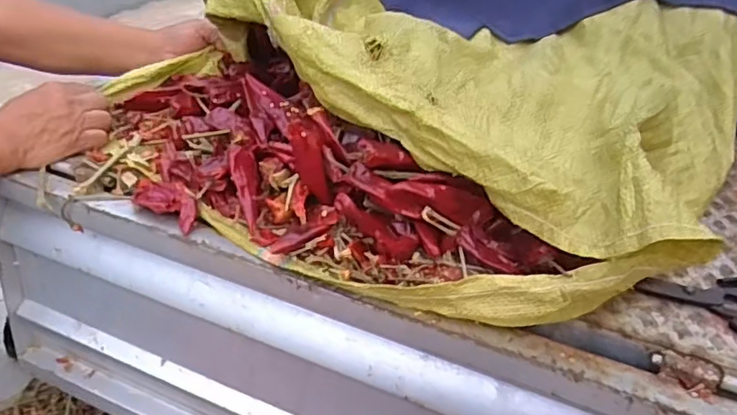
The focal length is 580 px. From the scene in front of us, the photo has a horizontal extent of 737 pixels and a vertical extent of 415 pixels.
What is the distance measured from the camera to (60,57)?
739mm

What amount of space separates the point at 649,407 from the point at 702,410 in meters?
0.036

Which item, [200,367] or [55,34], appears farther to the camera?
[55,34]

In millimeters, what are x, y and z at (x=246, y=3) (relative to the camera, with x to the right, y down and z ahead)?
(-135, -222, 644)

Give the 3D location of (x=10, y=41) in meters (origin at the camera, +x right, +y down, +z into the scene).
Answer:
(-0.448, -0.206, 0.719)

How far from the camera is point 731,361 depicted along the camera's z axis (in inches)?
17.45

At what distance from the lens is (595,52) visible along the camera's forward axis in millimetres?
632

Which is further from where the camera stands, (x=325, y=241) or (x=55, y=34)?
(x=55, y=34)

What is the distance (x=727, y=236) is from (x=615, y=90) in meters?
0.193

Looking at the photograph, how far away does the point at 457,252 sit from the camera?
496 millimetres

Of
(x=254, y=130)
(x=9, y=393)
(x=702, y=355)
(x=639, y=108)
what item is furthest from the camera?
(x=9, y=393)

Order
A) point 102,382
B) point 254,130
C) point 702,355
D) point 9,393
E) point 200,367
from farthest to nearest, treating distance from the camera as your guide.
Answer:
point 9,393 > point 102,382 > point 200,367 > point 254,130 > point 702,355

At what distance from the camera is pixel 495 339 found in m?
0.462

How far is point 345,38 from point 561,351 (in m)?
0.333

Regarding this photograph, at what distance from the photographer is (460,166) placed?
19.34 inches

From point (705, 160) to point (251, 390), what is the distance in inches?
19.76

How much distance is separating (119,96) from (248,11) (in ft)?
0.628

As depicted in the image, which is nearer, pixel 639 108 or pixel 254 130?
pixel 639 108

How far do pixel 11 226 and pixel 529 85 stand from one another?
0.587 metres

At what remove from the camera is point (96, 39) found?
0.741 meters

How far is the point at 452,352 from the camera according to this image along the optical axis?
1.563 feet

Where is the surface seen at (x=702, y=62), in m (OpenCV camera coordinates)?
(0.340, -0.146, 0.612)

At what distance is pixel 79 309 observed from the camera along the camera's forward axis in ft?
2.205
